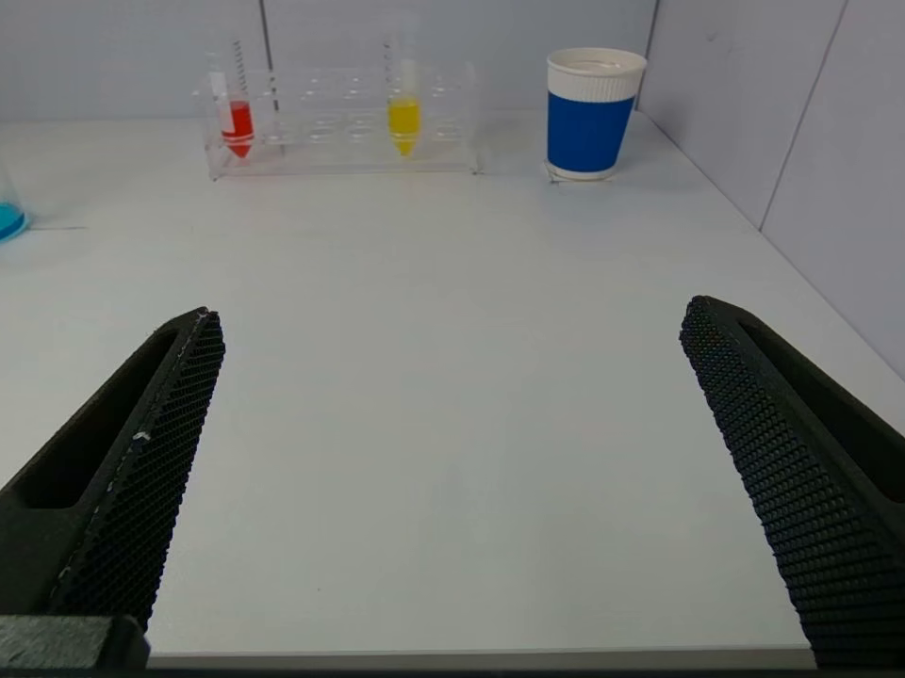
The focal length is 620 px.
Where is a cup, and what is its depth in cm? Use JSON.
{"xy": [595, 73], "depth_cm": 46.0}
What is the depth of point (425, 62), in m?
0.649
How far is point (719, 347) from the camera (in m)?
0.110
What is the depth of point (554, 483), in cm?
27.2
